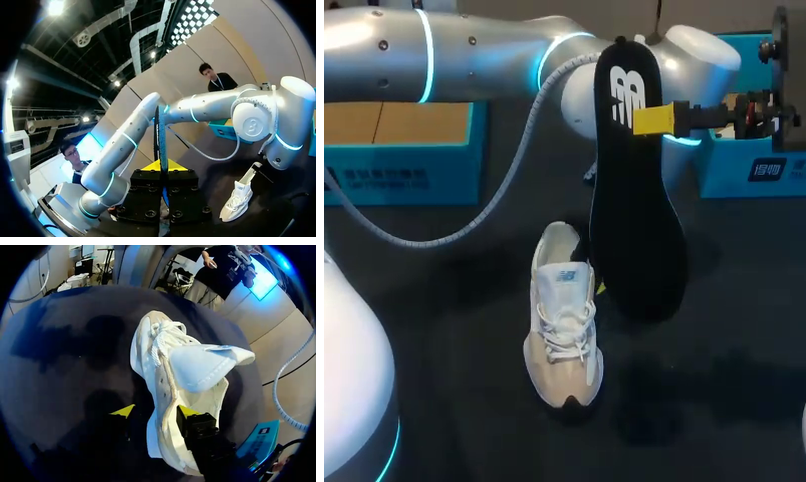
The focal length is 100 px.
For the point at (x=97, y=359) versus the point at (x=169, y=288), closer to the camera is the point at (x=97, y=359).
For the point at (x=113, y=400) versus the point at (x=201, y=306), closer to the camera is the point at (x=113, y=400).
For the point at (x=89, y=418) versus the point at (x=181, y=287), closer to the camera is the point at (x=89, y=418).
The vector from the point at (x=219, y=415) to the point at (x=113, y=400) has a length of 10.1 inches.
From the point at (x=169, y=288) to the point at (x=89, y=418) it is 101.4 inches.
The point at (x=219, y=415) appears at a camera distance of 8.5 inches.
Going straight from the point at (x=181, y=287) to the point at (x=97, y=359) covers 90.9 inches.
